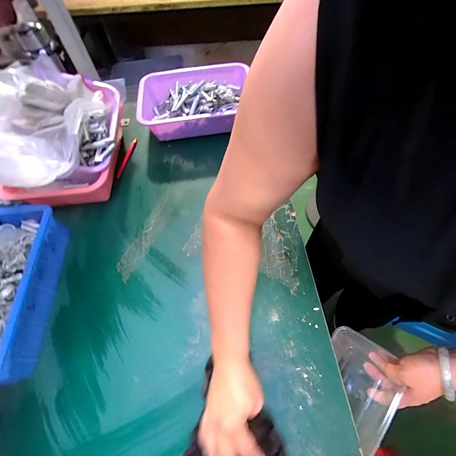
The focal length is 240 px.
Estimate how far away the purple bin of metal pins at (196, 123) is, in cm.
64.3
